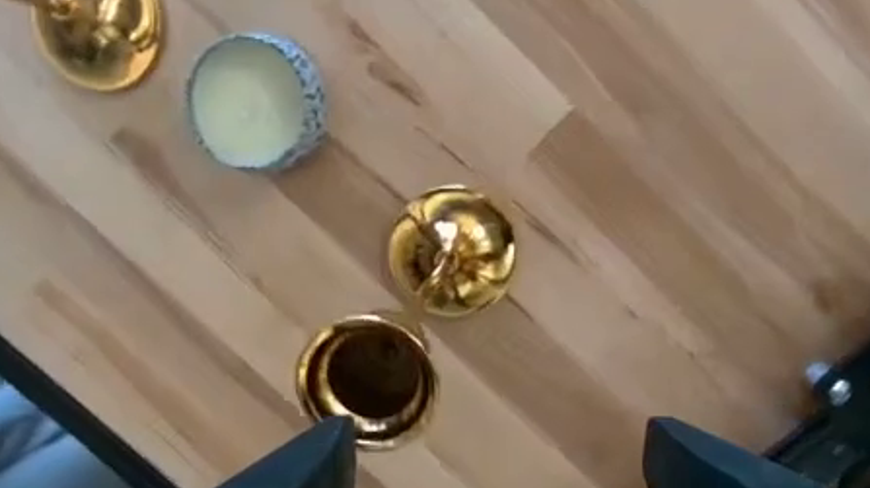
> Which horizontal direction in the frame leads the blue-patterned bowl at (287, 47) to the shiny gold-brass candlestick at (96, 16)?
left
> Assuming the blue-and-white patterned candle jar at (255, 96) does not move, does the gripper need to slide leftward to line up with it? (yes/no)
yes
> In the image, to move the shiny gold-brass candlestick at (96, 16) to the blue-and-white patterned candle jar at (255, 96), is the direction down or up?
down
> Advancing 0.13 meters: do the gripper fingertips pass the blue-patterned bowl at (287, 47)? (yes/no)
no
